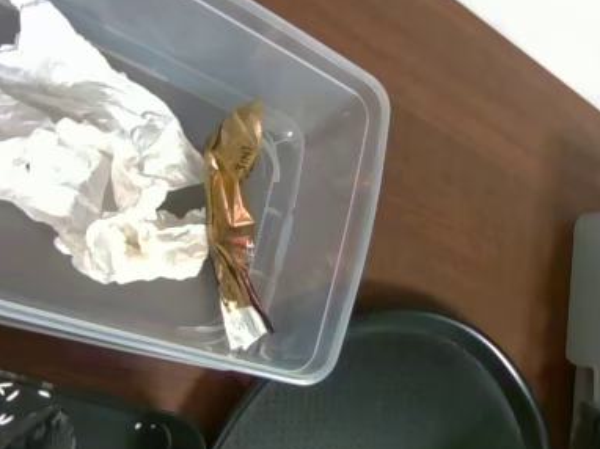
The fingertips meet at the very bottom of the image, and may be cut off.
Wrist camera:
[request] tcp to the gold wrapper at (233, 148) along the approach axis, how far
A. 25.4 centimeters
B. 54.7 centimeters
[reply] A. 25.4 centimeters
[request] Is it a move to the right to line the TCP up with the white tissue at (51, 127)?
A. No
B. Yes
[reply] A. No
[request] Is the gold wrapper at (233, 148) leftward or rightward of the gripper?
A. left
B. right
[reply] A. left
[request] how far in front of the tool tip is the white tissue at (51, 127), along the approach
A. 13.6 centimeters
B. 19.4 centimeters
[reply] B. 19.4 centimeters
